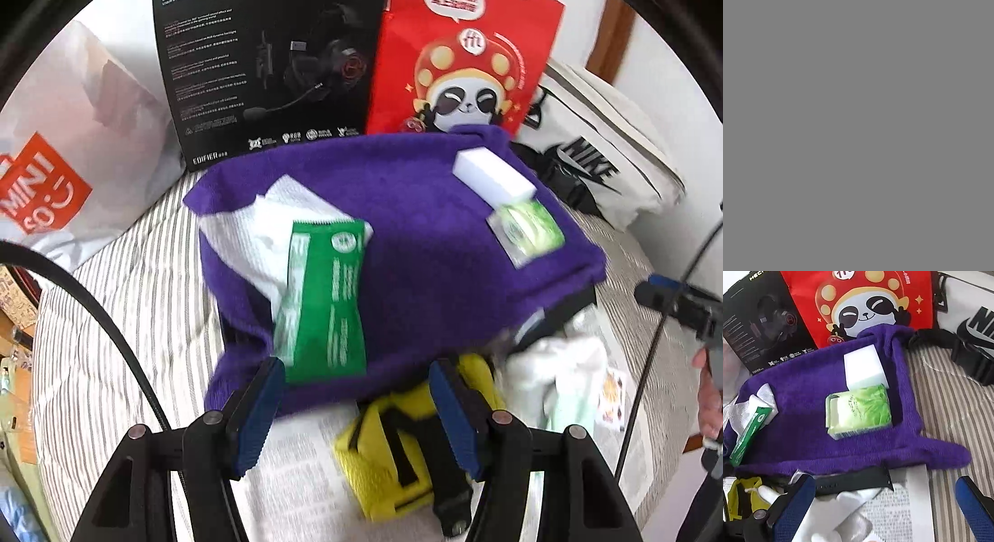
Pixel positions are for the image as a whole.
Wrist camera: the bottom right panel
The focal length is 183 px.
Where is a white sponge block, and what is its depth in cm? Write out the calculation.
Location: (864, 370)
Opposite edges: (845, 378), (881, 366)
Size in the image = √((881 - 845)² + (378 - 366)²) = 38 px
Actual size ≈ 4.9 cm
Depth = focal length · actual size / size in the image = 183 · 4.9 / 38 = 23.6 cm
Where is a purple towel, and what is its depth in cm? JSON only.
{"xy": [810, 429], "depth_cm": 23.7}
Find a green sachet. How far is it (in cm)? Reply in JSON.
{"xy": [749, 432], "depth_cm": 24.5}
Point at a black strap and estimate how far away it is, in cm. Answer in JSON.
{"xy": [852, 481], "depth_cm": 17.4}
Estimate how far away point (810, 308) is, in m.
0.244
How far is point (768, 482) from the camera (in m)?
0.194
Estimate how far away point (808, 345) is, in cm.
31.9
